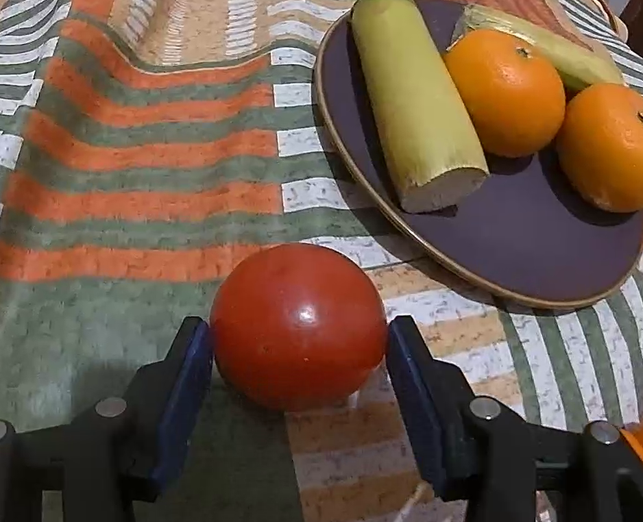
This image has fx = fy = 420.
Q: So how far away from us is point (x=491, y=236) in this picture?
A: Point (x=491, y=236) sits about 16.4 centimetres away.
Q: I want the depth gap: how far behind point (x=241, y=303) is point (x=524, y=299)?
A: Something like 3.8 centimetres.
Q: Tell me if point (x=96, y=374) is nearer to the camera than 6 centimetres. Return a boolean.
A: False
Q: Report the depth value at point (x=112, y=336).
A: Somewhere near 12.2 centimetres.
